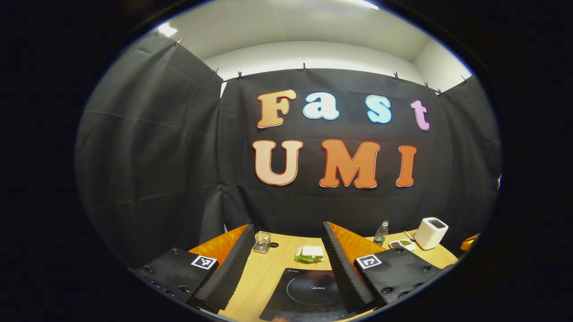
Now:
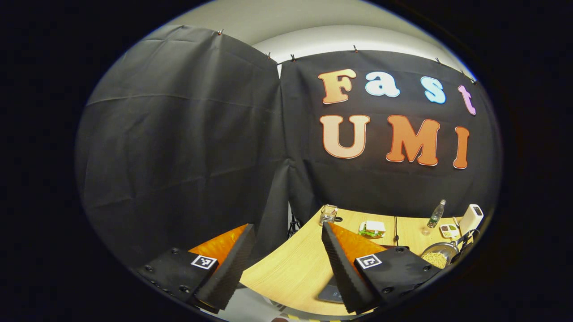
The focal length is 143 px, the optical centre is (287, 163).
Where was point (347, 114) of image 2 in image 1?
[280, 139]
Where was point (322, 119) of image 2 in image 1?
[255, 144]
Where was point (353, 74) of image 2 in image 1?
[294, 95]
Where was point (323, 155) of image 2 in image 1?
[256, 181]
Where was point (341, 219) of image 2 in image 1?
[277, 244]
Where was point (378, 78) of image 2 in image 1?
[318, 99]
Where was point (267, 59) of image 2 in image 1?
[214, 75]
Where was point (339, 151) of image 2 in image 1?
[271, 178]
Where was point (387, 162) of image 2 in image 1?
[321, 188]
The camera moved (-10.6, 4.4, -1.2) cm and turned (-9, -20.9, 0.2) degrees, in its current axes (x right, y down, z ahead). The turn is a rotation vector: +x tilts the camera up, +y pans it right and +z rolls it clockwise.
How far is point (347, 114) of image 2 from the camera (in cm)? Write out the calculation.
Match in image 1: (280, 139)
Lens distortion: too large to triangulate
Estimated depth ≈ 72.6 cm
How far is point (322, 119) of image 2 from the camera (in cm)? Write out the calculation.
Match in image 1: (255, 144)
Lens distortion: too large to triangulate
Estimated depth ≈ 82.1 cm
